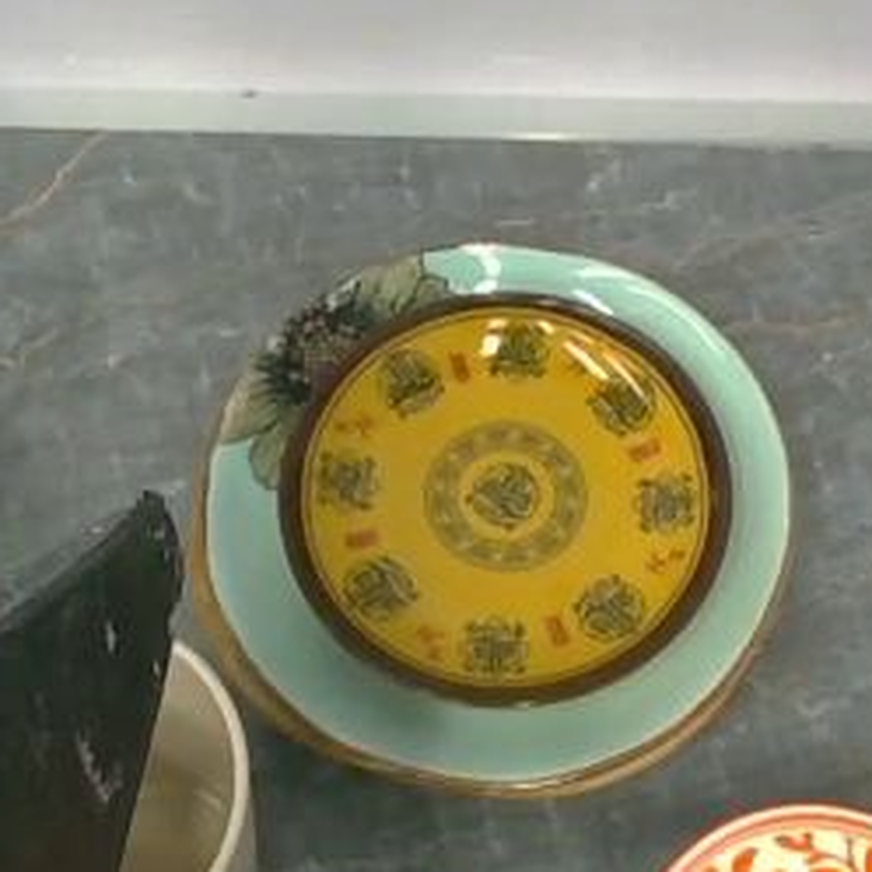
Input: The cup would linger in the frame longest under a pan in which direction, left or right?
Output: left
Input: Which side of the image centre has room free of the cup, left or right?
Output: right
